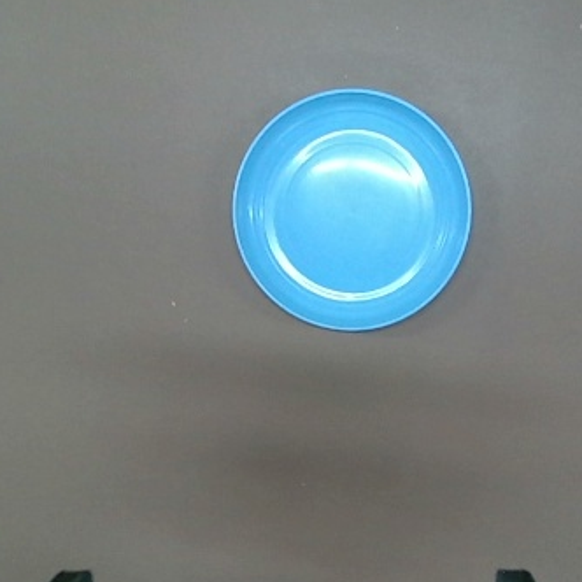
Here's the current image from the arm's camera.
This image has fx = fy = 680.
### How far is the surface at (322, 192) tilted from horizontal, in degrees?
Approx. 2 degrees.

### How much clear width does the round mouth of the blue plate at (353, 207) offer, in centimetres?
Approx. 18.3 centimetres.

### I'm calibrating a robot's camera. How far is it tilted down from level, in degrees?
Approx. 81 degrees.

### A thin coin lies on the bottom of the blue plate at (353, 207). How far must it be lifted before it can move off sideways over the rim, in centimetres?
Approx. 1.4 centimetres.

